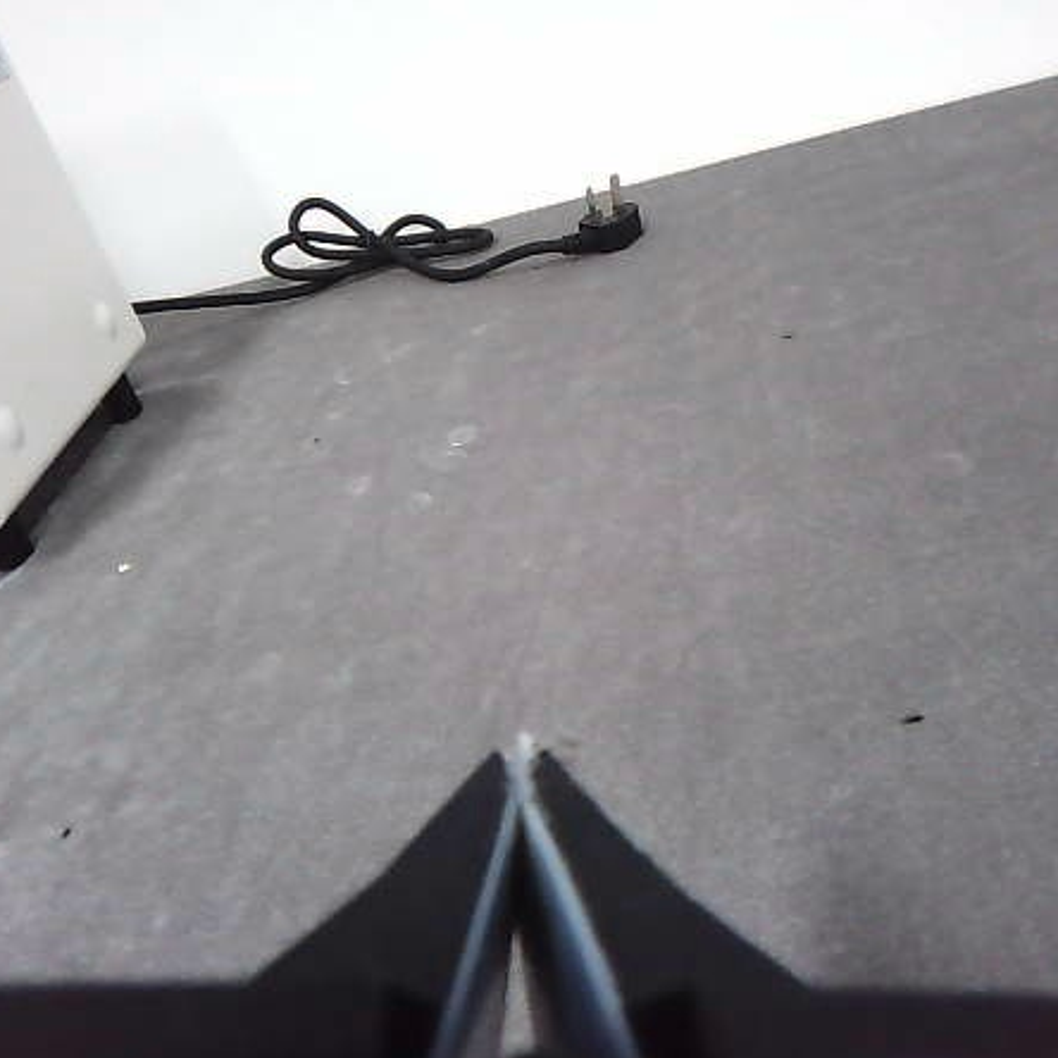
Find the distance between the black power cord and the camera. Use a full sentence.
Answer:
In this image, the depth of the black power cord is roughly 71.0 cm.
